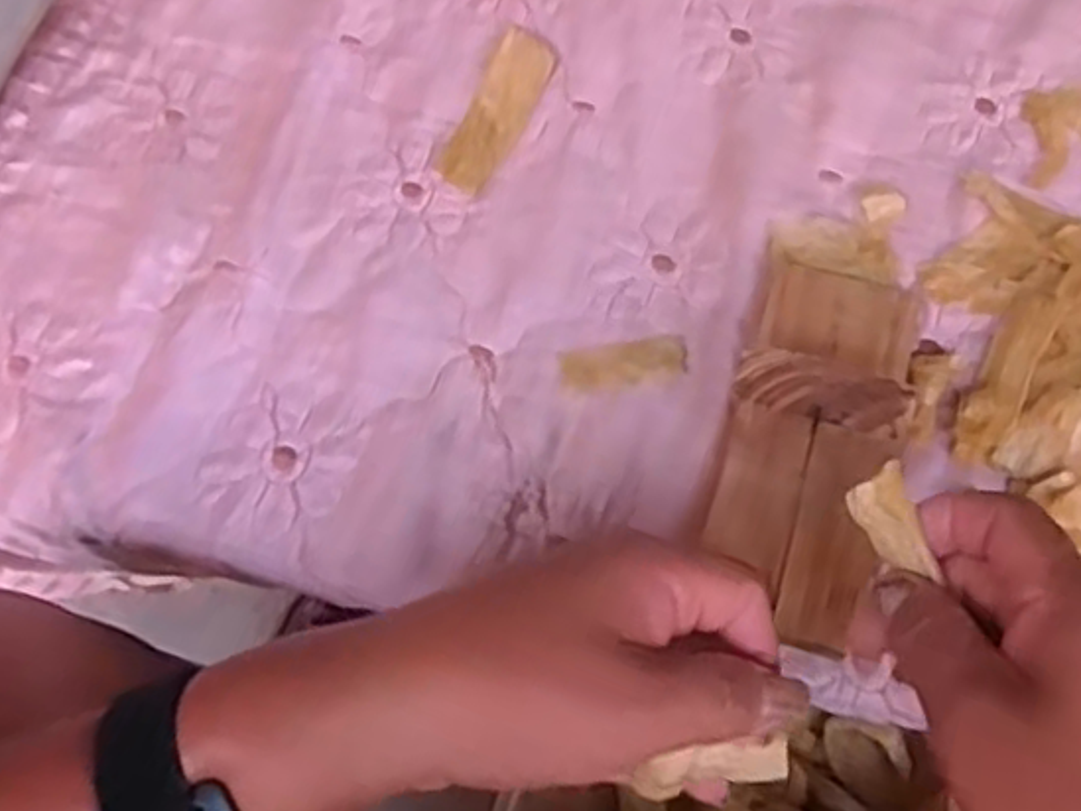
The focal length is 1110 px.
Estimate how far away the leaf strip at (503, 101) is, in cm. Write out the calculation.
Opposite edges: (537, 33), (457, 190)
Real size ≈ 9.1 cm
Apparent size = √((537 - 457)² + (190 - 33)²) = 176 px
Distance from the camera = focal length × real size / apparent size = 1110 × 9.1 / 176 = 57.4 cm
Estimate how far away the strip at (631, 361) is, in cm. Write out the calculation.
Opposite edges: (559, 376), (688, 355)
Real size ≈ 6.1 cm
Apparent size = √((688 - 559)² + (376 - 355)²) = 131 px
Distance from the camera = focal length × real size / apparent size = 1110 × 6.1 / 131 = 51.7 cm
